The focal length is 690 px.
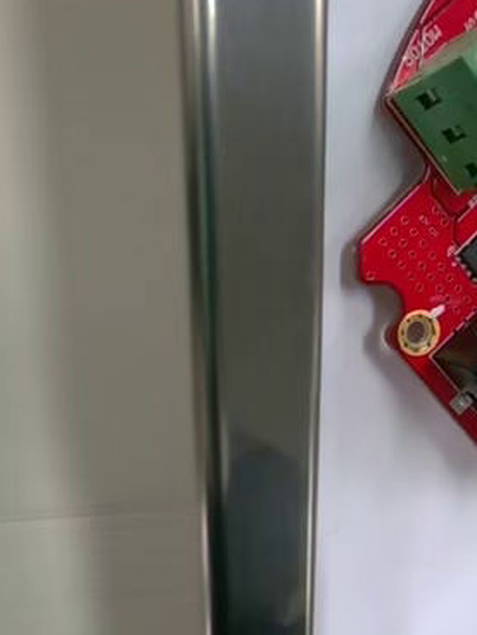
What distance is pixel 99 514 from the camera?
0.404ft

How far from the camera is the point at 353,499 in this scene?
0.132 m

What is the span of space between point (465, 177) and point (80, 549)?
0.095 meters

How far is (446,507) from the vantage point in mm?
138

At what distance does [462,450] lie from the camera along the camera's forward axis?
0.135 meters

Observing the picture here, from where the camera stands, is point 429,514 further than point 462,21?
Yes

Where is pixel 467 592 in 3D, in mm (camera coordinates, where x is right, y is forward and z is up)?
(51, 144, -61)

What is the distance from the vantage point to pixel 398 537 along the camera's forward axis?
138 mm

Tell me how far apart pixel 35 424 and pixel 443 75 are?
87 millimetres

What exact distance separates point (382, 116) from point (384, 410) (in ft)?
0.172

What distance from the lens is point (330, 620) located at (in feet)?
0.457

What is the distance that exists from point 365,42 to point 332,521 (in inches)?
3.40

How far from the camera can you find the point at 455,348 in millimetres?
126

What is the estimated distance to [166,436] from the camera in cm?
12.2

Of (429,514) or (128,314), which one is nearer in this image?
(128,314)

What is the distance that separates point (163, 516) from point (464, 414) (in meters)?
0.062

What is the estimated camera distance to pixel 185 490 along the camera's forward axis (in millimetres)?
125

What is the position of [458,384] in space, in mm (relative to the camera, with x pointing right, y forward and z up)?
(42, 129, -13)

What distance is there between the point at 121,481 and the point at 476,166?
8.2 cm

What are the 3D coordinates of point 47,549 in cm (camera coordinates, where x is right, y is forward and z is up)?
(-3.5, 12.3, -4.3)
